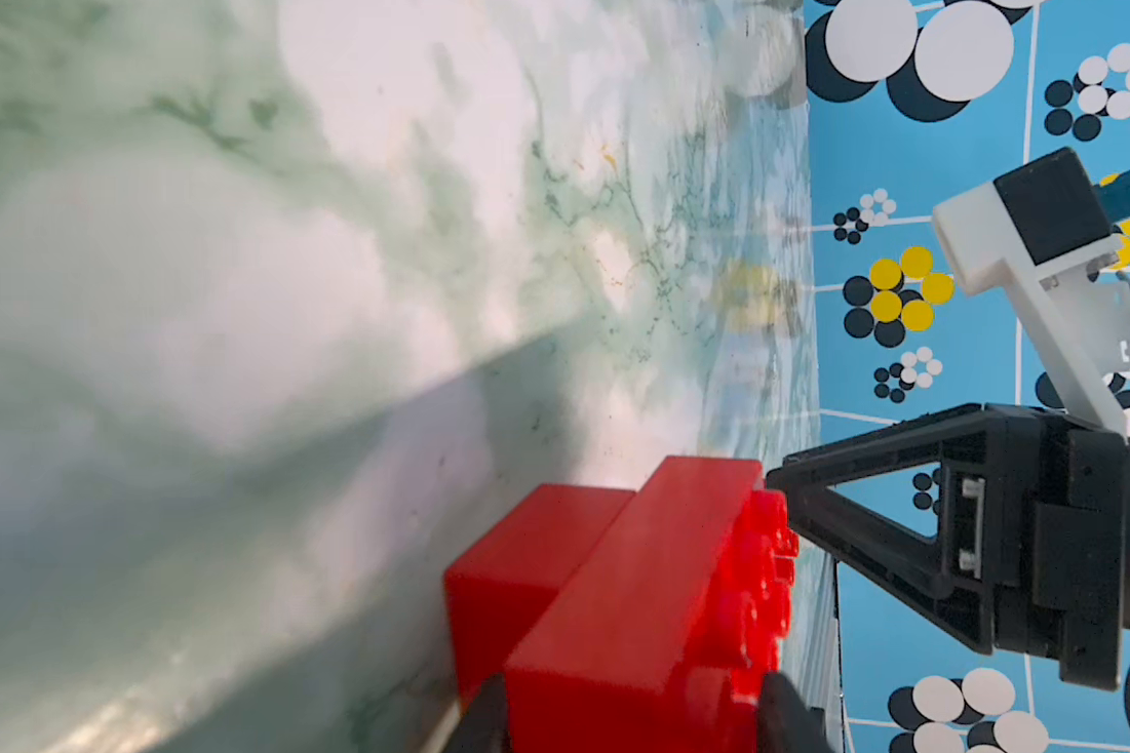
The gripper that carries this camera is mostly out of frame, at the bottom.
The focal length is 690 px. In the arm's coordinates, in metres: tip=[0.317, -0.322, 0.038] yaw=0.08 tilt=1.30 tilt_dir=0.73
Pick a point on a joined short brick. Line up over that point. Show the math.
Joined short brick: at (518, 565)
Where the gripper would land: (459, 689)
Error right in the picture ~ -0.001 m
Error up in the picture ~ 0.017 m
Picture right, in the arm's axes = (cos(yaw), sin(yaw)) = (cos(0.08), sin(0.08)) = (0.997, 0.080)
Picture up, in the arm's axes = (-sin(yaw), cos(yaw)) = (-0.080, 0.997)
Move = error right * picture right + error up * picture up = -0.001 * (0.997, 0.080) + 0.017 * (-0.080, 0.997) = (-0.002, 0.017) m
New position = tip + move = (0.317, -0.322) + (-0.002, 0.017) = (0.315, -0.305) m
Distance to move = sqrt((-0.002)**2 + 0.017**2) = 0.017 m
Lined up before moving (within 0.02 m)? 0.017 < 0.02, so yes
